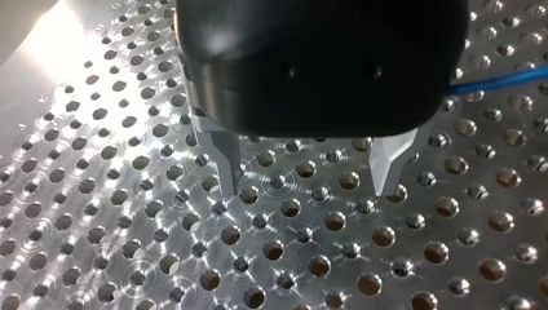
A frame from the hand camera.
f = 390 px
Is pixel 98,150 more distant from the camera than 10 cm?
yes
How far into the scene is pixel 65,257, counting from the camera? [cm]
17.8 cm
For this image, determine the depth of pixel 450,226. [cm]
15.6 cm
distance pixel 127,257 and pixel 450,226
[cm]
13.7 cm
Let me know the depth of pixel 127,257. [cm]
17.4 cm
